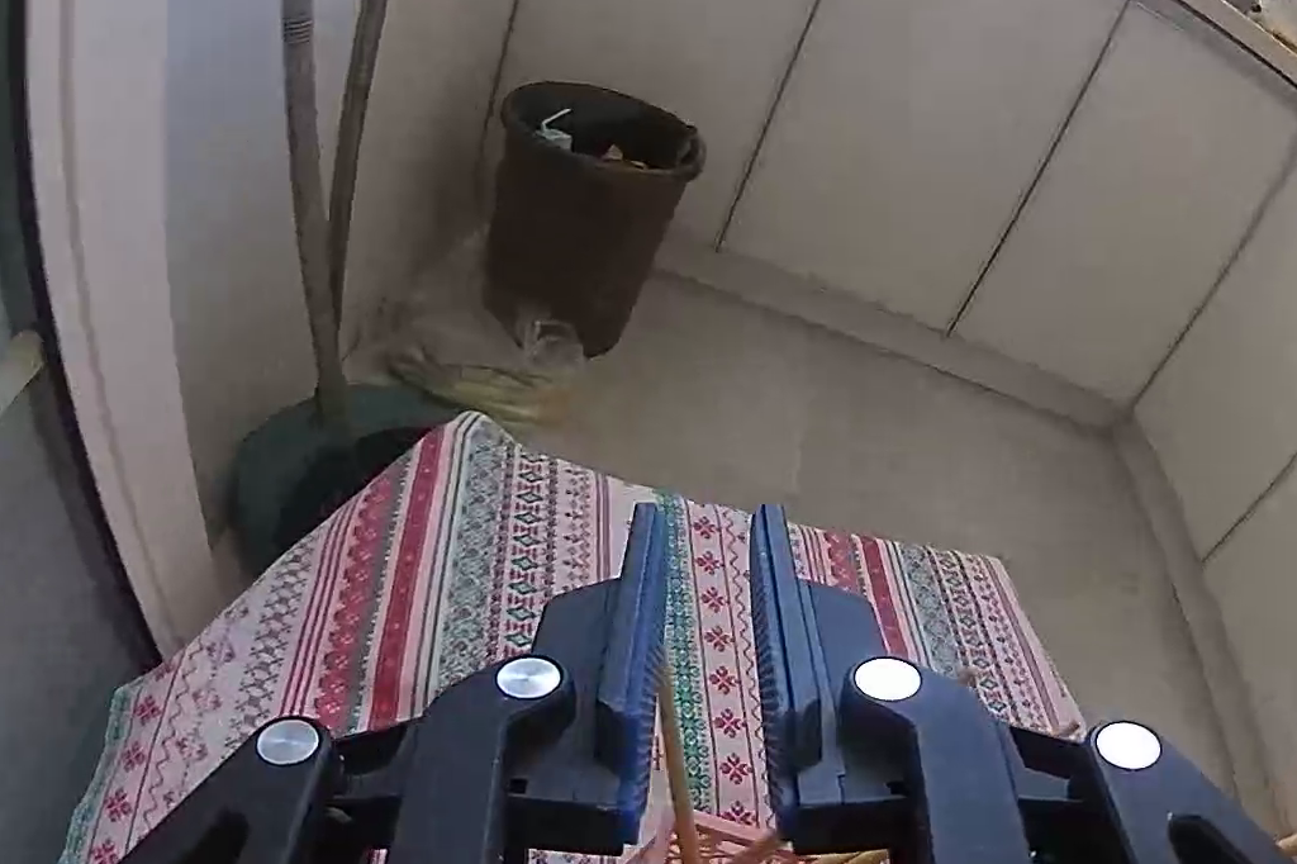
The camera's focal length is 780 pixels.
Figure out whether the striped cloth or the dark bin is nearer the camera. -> striped cloth
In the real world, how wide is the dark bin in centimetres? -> 21.4
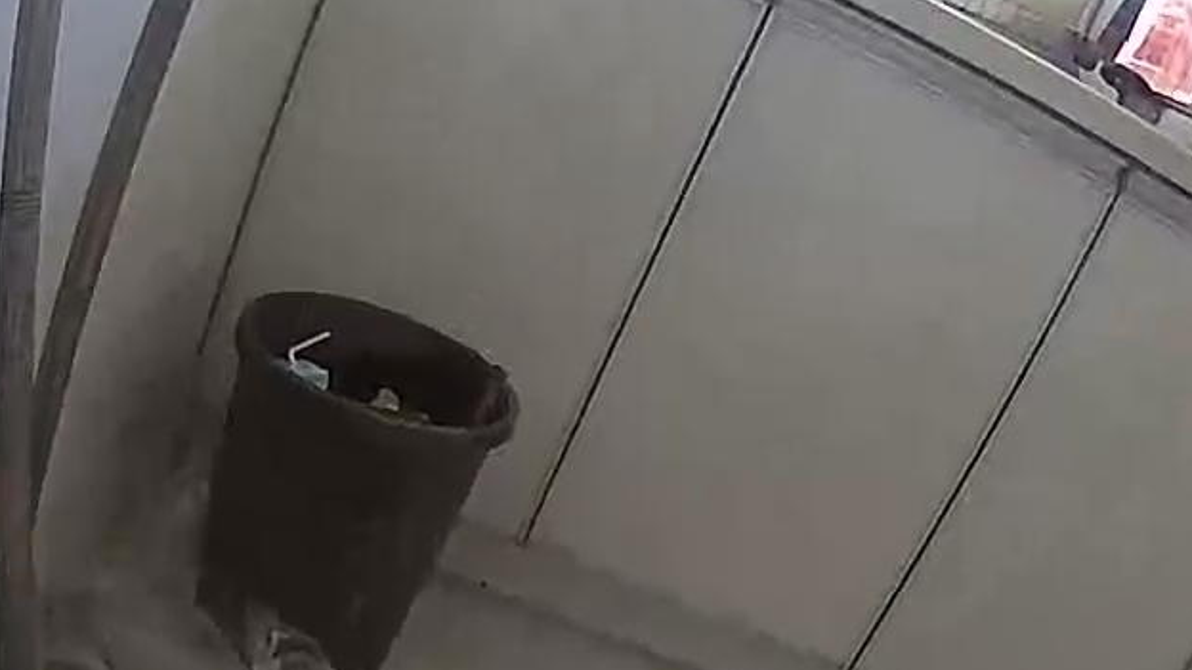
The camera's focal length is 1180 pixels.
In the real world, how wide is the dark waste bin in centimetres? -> 21.6
